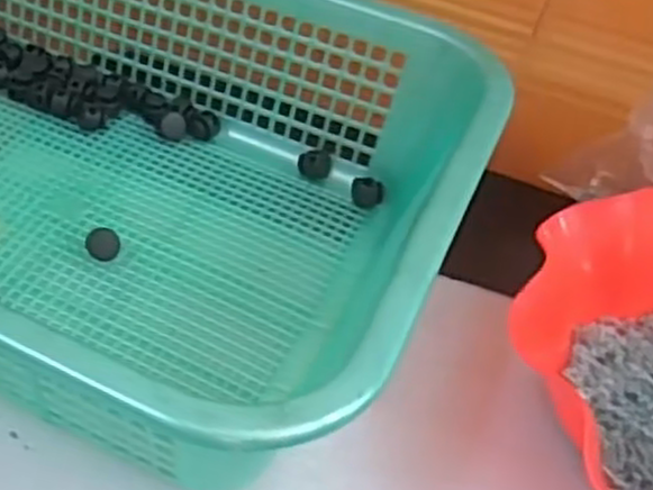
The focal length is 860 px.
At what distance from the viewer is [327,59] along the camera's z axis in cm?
50.1

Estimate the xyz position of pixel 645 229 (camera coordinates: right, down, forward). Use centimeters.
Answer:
(15.7, -0.7, 46.5)

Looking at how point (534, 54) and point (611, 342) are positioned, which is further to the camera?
point (534, 54)

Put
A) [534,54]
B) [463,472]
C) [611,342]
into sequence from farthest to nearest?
[534,54]
[611,342]
[463,472]

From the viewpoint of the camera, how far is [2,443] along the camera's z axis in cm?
36.3

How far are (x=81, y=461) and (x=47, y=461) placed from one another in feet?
0.05

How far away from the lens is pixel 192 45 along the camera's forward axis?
524 millimetres

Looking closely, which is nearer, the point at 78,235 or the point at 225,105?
the point at 78,235

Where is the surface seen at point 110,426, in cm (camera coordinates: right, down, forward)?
(-8.7, 7.4, 33.8)

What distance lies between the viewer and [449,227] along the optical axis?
1.173 feet

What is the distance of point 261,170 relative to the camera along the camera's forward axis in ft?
1.68

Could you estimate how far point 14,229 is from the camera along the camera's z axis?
441 mm

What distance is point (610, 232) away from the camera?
0.46 m

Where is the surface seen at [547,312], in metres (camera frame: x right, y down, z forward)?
(0.101, 0.032, 0.425)

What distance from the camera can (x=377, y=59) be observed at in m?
0.49

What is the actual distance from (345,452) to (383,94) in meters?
0.21

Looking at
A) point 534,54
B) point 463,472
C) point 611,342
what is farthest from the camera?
point 534,54

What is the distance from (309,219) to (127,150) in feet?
0.38

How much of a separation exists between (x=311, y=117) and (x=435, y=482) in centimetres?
22.7

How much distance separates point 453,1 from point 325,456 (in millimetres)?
270

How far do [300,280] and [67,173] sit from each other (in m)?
0.15

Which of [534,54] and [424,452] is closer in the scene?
[424,452]

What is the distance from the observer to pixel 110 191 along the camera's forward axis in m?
0.47
